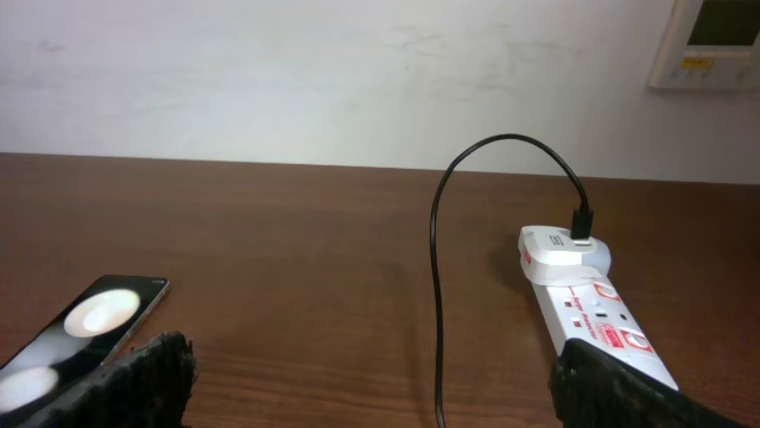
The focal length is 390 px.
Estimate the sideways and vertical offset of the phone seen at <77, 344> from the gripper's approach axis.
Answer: Go 237 millimeters to the left and 148 millimeters down.
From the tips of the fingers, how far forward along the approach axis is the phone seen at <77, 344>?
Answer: 158 millimeters more.
